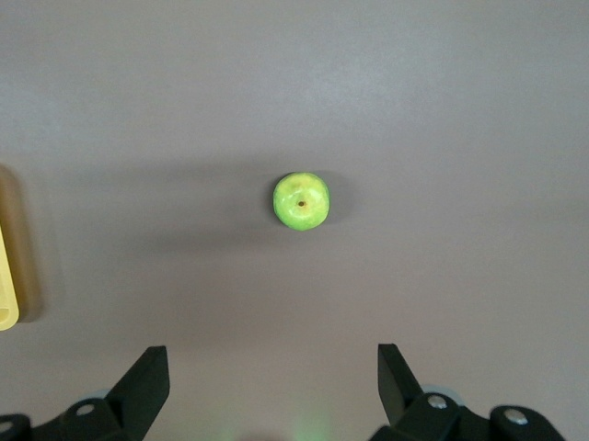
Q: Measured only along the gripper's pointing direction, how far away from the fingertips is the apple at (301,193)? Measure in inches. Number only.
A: 12.6
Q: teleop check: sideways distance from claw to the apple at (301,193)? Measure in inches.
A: right: 0.8
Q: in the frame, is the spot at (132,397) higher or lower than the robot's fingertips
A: lower
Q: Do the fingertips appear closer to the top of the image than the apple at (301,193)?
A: no
